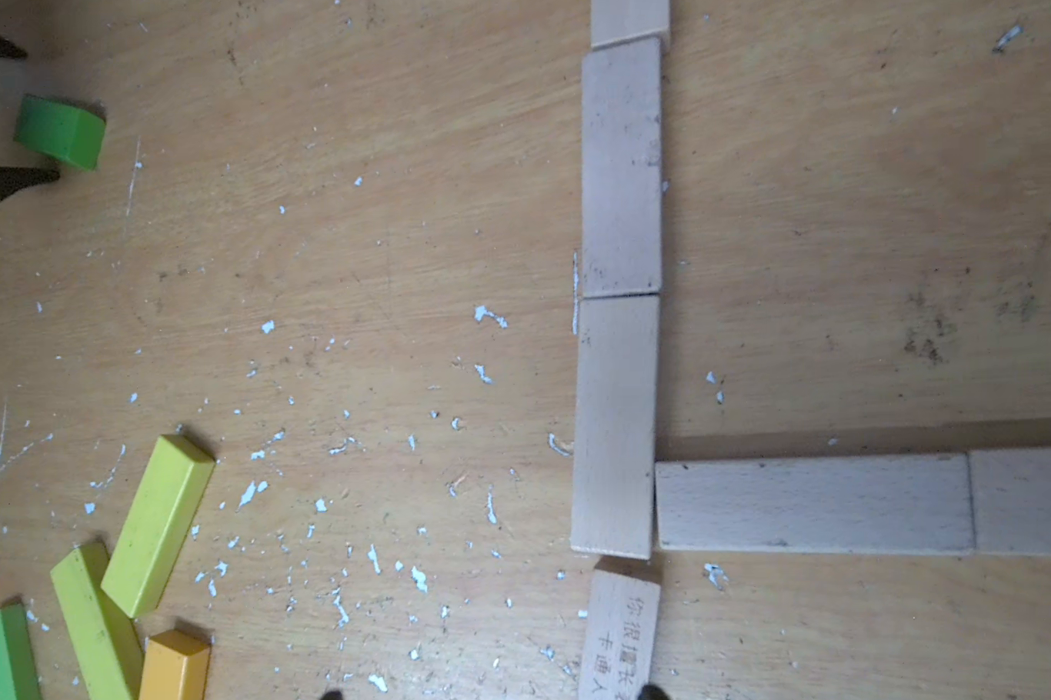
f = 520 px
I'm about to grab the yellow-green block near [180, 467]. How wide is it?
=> 3.3 centimeters
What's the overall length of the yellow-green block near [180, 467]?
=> 9.3 centimeters
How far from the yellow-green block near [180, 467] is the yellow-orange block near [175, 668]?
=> 9.4 centimeters
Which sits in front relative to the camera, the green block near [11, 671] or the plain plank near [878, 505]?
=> The plain plank
